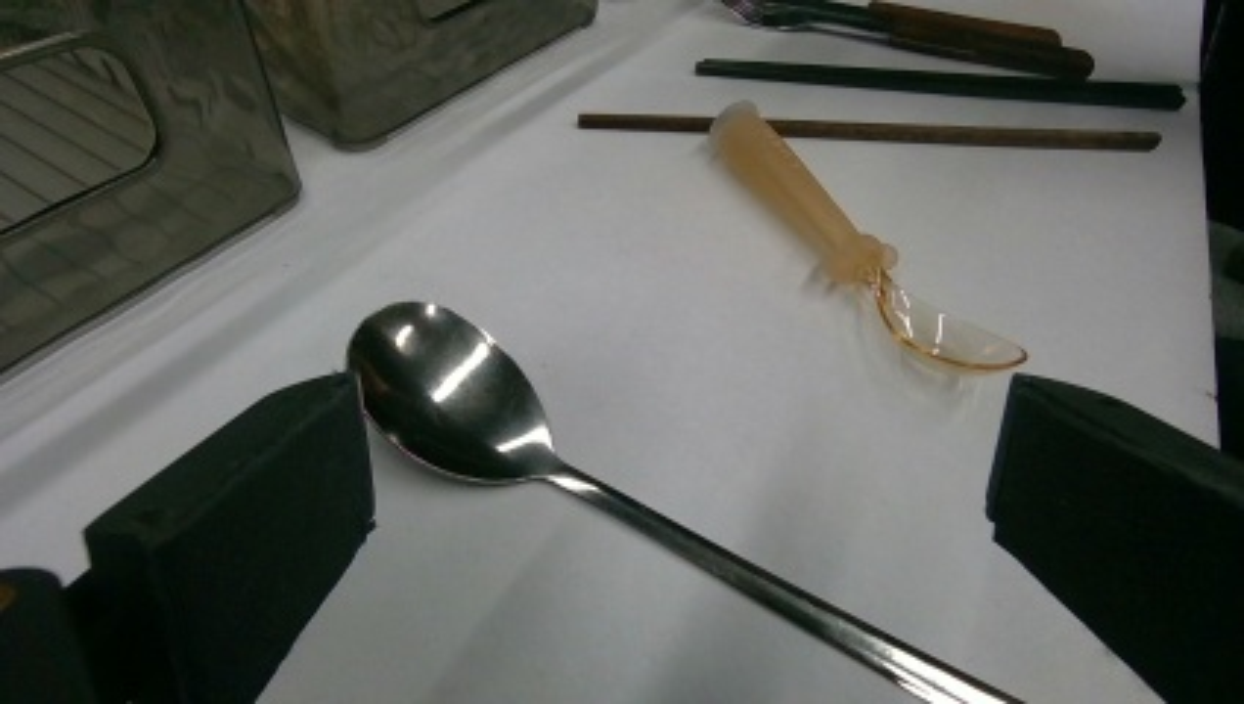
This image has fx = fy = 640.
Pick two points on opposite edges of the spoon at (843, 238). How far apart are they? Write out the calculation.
Physical size: about 12.5 cm
Opposite edges: (714, 121), (989, 372)
Apparent size = sqrt((989 - 714)^2 + (372 - 121)^2) = 372 px
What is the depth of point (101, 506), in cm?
13.2
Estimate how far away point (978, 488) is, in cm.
15.8
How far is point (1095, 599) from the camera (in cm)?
6.9
